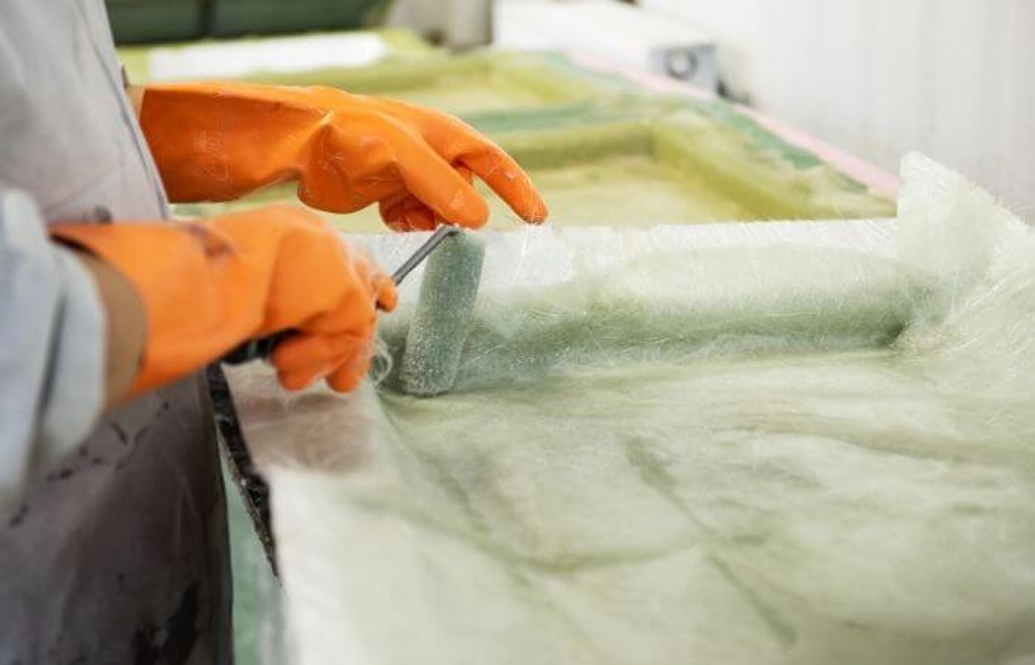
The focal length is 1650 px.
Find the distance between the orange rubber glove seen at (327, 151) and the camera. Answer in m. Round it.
1.17m

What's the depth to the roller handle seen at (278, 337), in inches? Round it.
37in

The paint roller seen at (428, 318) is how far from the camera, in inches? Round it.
42in

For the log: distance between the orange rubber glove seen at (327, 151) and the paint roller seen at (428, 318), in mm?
176mm

